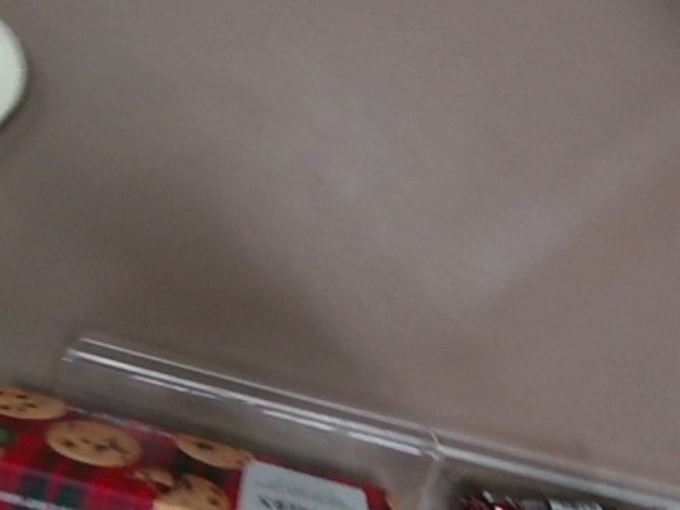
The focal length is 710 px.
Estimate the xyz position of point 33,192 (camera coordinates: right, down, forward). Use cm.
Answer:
(-18.1, -3.7, 42.5)

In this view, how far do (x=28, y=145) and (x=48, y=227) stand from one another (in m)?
0.05

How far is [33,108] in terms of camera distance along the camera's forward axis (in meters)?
0.42

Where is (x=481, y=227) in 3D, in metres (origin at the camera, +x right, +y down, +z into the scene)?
(0.091, -0.017, 0.448)

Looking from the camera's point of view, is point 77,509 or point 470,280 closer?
point 77,509

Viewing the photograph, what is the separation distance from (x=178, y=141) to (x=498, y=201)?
201 millimetres

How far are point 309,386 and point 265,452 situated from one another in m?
0.05

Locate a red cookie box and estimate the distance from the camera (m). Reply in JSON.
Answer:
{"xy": [148, 503], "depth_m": 0.336}

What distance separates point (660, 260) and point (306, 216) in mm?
238

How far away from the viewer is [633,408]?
46.8 cm

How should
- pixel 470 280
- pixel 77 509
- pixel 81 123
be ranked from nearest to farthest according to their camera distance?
pixel 77 509, pixel 81 123, pixel 470 280

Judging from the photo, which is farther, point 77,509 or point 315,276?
point 315,276

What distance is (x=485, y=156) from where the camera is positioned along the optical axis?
0.45 meters

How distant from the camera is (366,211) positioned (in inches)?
17.39

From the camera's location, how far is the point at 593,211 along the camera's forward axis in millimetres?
453

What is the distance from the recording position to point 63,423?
0.39 metres

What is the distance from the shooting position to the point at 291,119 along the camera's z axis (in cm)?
43.3

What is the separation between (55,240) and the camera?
16.87 inches
